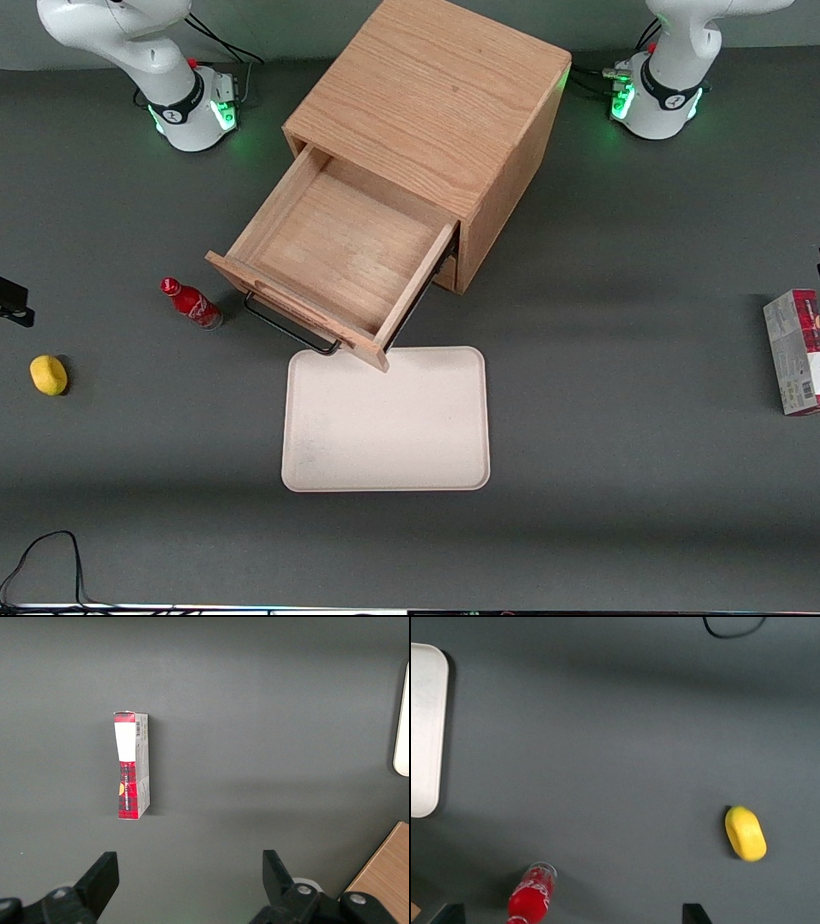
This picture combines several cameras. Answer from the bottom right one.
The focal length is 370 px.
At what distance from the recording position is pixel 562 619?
1.846ft

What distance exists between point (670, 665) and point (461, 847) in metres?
0.44

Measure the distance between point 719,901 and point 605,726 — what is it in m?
0.34

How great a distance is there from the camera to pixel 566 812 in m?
0.58

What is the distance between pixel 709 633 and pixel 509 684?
315 millimetres

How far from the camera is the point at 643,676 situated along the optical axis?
1.882 ft

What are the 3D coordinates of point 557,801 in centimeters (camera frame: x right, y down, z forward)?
(-9.4, 5.0, 58.3)

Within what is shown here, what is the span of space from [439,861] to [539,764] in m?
0.23

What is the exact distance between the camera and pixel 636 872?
0.60 meters

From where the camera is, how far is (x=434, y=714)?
0.56 metres

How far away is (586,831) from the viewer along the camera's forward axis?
0.59 m

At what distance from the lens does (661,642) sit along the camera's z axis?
571 millimetres

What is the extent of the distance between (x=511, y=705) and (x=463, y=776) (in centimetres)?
13.7

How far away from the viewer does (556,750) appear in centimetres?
57.7

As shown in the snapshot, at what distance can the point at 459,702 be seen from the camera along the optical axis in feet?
1.86

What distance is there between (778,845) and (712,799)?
13.2 centimetres

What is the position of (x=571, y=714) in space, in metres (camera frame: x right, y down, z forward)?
(-0.069, -0.087, 0.574)

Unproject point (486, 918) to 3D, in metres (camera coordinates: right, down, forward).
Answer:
(-0.214, 0.247, 0.594)
